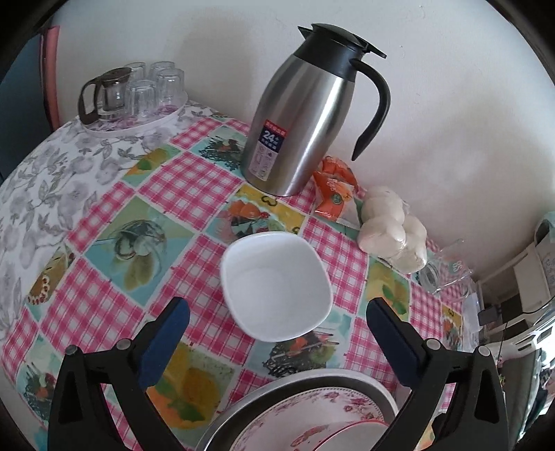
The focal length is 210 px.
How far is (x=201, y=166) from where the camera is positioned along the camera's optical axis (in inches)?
12.77

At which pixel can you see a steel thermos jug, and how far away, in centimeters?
[305,121], 24.0 centimeters

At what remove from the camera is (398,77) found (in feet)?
0.892

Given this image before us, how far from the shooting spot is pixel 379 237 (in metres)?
0.305

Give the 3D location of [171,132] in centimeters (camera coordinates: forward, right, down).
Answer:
(34.5, -20.5, -20.9)

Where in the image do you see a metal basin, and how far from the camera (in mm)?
(305, 385), 159 mm

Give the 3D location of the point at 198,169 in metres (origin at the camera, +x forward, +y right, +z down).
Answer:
(0.319, -0.126, -0.113)

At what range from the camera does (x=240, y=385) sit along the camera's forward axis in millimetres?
190

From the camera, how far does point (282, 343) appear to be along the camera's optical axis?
23.0cm

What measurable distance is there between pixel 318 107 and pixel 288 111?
39mm

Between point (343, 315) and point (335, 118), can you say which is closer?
point (335, 118)

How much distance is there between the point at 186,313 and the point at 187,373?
0.137 meters

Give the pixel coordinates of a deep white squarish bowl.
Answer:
(277, 288)

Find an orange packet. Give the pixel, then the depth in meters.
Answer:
(332,191), 0.331 meters

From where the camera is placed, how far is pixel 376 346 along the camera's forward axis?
0.865ft

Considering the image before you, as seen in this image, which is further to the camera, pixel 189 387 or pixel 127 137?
pixel 127 137

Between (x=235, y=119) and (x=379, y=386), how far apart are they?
55.6 centimetres

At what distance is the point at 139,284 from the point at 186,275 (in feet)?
0.191

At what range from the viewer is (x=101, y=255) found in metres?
0.200

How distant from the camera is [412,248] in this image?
0.302m

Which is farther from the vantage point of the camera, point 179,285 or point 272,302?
point 272,302
